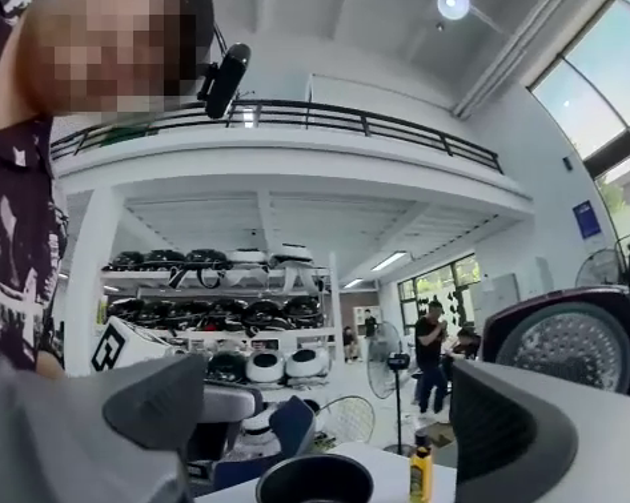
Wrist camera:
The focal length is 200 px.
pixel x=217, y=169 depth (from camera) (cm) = 158.8
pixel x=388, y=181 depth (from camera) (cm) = 180.9
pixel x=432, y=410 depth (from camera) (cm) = 215.4
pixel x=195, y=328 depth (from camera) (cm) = 127.1
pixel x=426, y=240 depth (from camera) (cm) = 381.6
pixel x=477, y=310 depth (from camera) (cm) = 283.5
